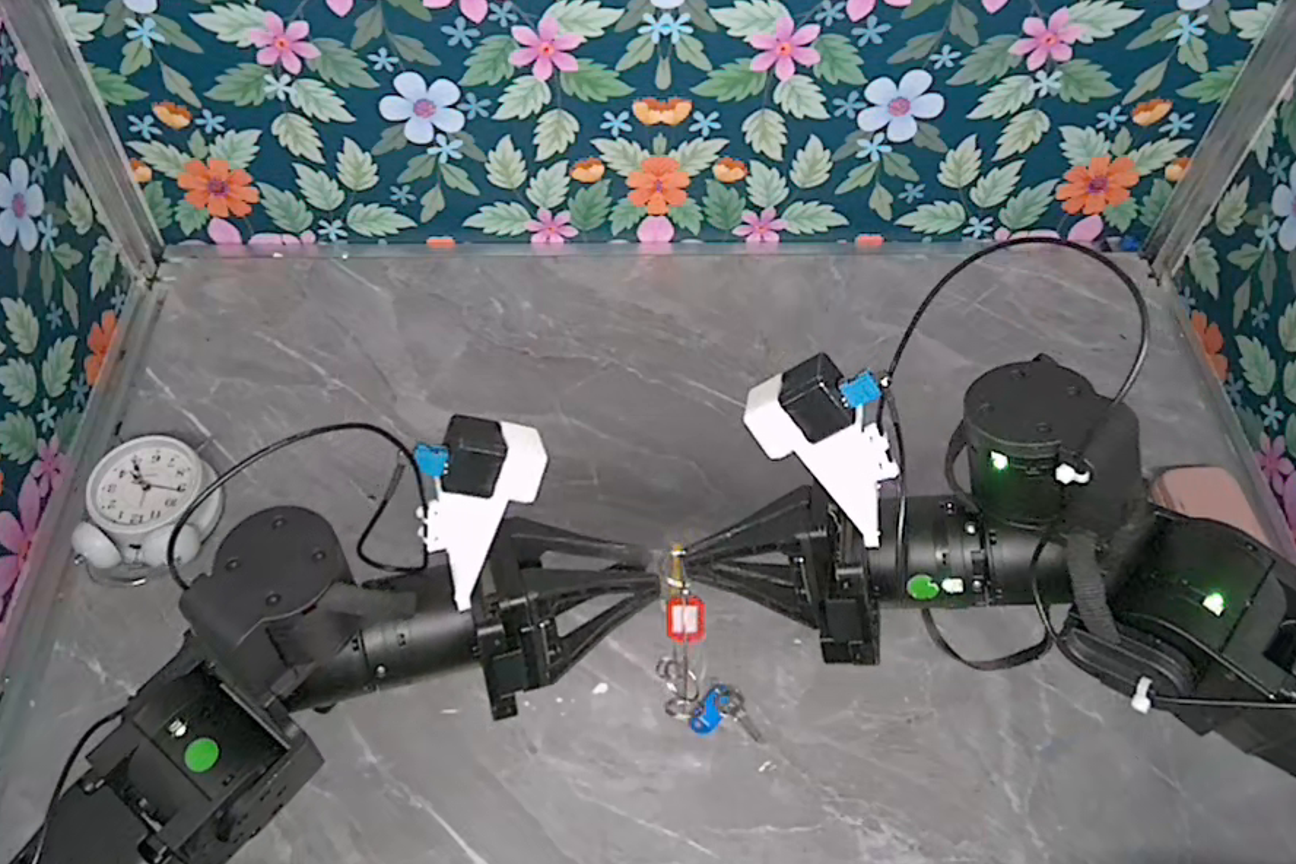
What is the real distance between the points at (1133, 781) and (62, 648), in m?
0.909
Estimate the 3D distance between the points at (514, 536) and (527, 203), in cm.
70.3
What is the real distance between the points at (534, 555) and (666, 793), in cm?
37.5
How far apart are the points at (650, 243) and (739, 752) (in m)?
0.603
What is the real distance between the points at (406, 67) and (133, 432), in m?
0.464
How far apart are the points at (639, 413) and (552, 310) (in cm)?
16.9
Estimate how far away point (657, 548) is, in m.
0.999
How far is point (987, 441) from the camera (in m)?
0.473
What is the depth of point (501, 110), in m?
1.127
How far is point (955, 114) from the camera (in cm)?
113.0
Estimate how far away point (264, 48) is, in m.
1.058
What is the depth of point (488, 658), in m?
0.524
